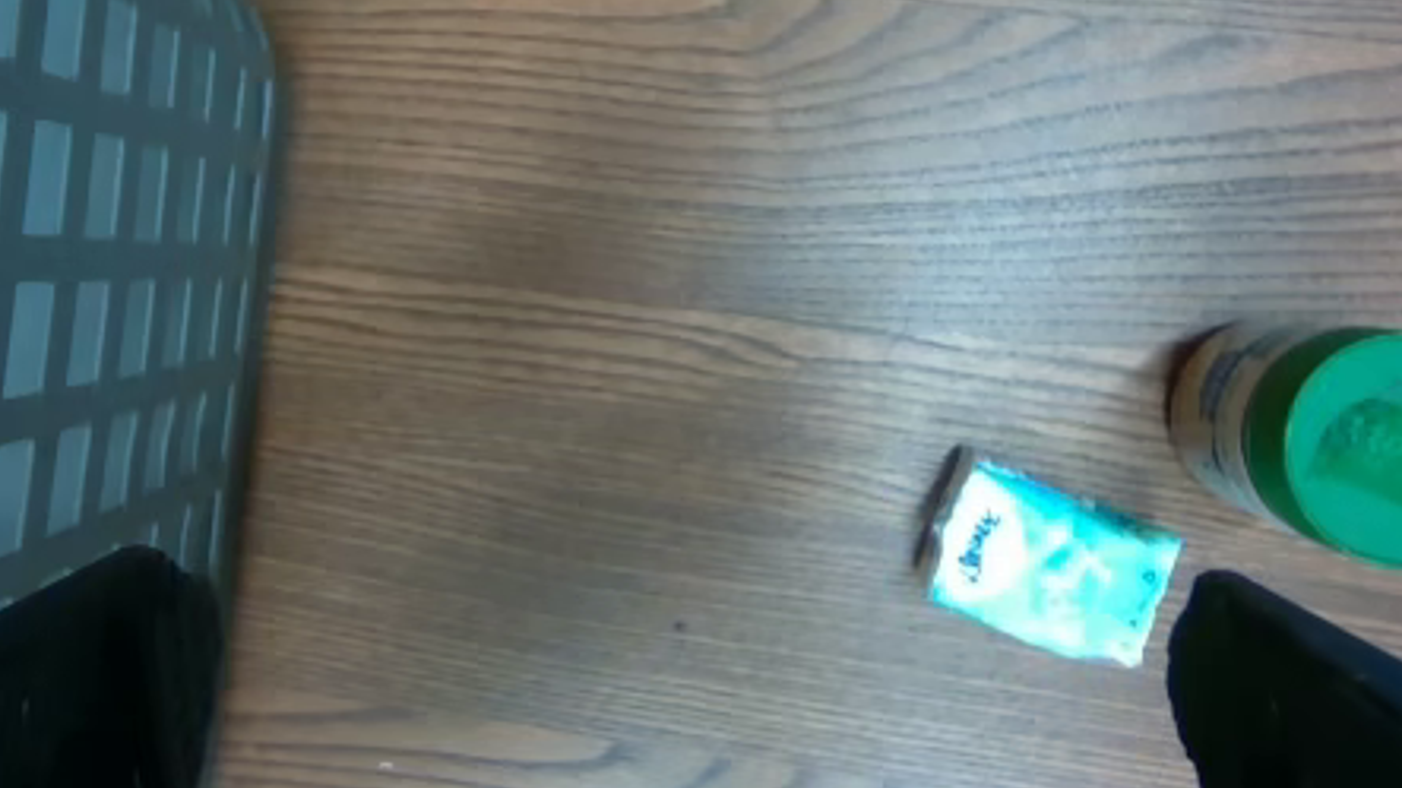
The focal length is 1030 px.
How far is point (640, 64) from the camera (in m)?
0.39
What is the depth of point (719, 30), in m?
0.39
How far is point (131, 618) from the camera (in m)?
0.09
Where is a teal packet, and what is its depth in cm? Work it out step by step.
Position in the image: (1042, 561)
Edges: (934, 519), (1153, 610)
Span in the image = √((1153 - 934)² + (610 - 519)²) = 237 px
Actual span ≈ 7.6 cm
Distance = focal length · actual span / span in the image = 1030 · 7.6 / 237 = 33.0 cm
